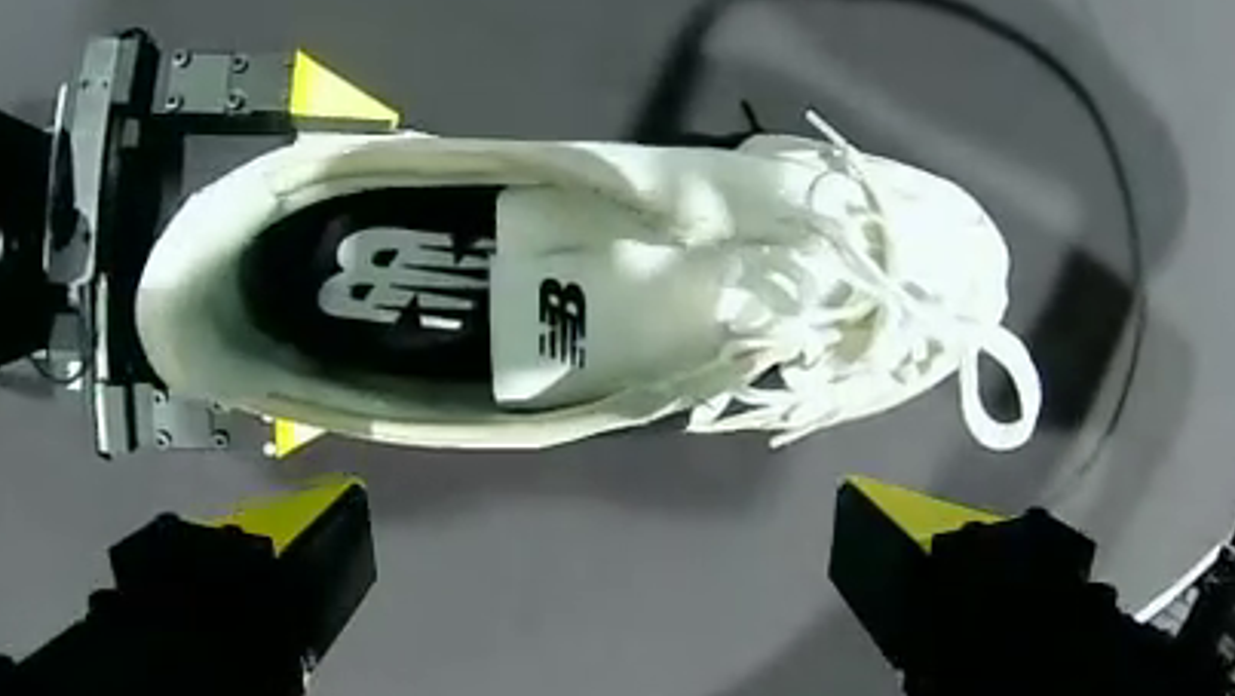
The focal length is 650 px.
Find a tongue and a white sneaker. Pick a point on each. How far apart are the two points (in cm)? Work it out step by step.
Tongue: pixel (605, 311), depth ≈ 15.7 cm
White sneaker: pixel (415, 289), depth ≈ 19.0 cm
Gap in the image plane ≈ 5.7 cm
Depth gap = 19.0 − 15.7 = 3.3 cm
Straight-line distance = √(gap in the image plane² + depth gap²) = √(5.7² + 3.3²) = 6.6 cm
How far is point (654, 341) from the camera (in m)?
0.160
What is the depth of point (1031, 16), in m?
0.279
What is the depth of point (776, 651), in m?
0.289
